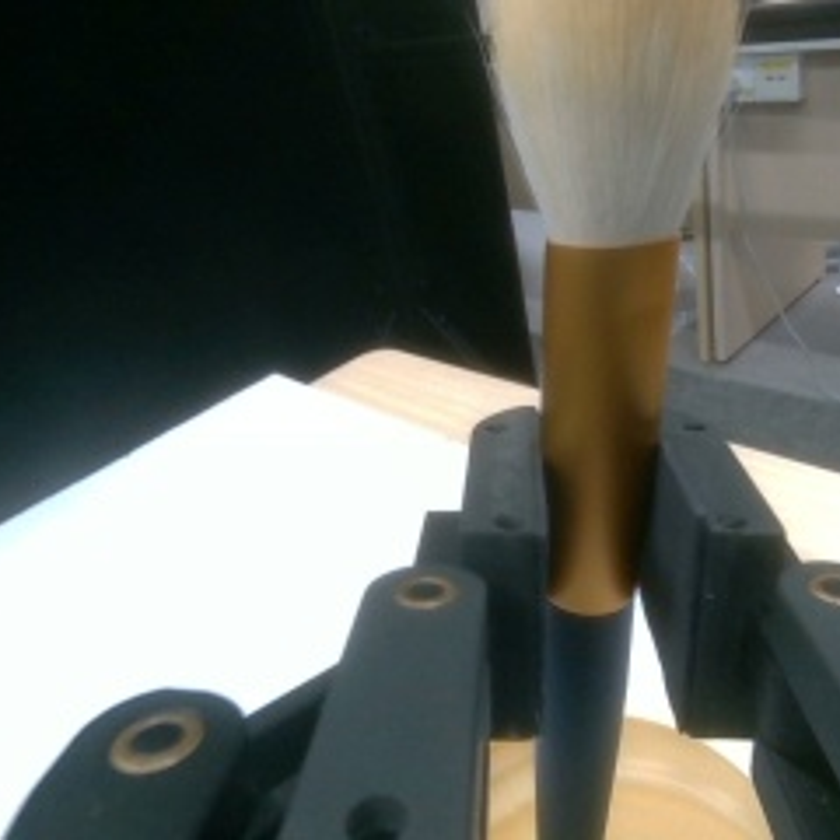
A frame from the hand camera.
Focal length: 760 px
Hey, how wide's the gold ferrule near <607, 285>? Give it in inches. about 0.5 in
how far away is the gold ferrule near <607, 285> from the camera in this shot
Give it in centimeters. about 8.5 cm
